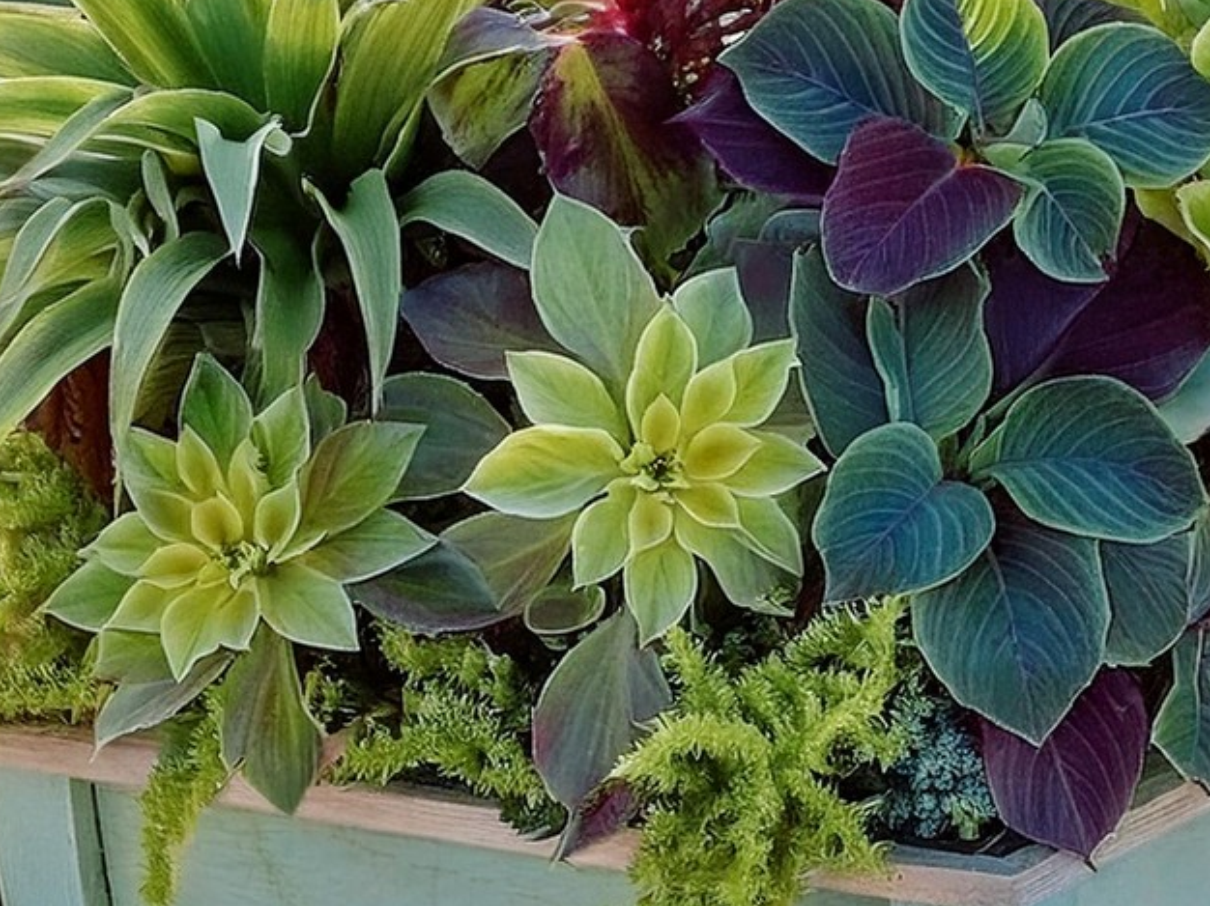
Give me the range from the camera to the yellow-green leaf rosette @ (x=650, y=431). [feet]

4.6 ft

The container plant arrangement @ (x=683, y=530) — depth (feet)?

4.6 ft

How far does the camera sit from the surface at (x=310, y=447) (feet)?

4.8 ft

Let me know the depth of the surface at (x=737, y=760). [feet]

4.6 ft

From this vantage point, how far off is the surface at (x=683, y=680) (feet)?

4.7 ft

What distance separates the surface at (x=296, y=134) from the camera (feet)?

4.8 ft

